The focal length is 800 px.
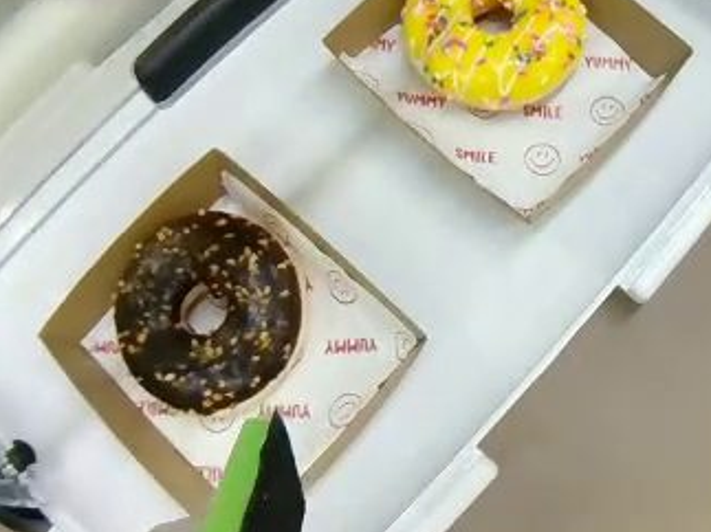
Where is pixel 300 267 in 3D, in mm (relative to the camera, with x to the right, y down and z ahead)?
(-27, 1, 389)

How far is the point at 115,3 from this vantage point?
0.780 feet

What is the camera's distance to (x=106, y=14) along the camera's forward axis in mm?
237

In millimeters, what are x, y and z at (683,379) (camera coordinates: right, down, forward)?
(155, 57, 358)

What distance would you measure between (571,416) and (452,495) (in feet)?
0.231

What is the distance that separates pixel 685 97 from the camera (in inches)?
15.07

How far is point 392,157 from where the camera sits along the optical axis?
1.311 feet

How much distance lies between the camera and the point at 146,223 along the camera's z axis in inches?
15.21

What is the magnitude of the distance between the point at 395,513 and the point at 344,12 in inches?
10.41

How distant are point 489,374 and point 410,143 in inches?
4.85

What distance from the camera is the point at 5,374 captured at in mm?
393

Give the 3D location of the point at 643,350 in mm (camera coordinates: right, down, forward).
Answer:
(137, 43, 364)

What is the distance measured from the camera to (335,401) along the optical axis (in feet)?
1.222

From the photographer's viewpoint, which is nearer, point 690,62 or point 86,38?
point 86,38

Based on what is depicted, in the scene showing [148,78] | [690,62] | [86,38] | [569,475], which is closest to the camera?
[148,78]

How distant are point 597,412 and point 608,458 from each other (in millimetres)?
23

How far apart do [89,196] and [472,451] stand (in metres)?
0.241

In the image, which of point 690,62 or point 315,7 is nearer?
point 690,62

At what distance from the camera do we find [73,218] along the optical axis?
41.7 centimetres

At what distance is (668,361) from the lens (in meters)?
0.361

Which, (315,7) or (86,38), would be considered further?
(315,7)

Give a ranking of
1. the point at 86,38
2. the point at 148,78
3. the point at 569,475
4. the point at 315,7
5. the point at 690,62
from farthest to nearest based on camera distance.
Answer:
the point at 315,7, the point at 690,62, the point at 569,475, the point at 86,38, the point at 148,78

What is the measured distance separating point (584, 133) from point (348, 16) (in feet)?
0.441
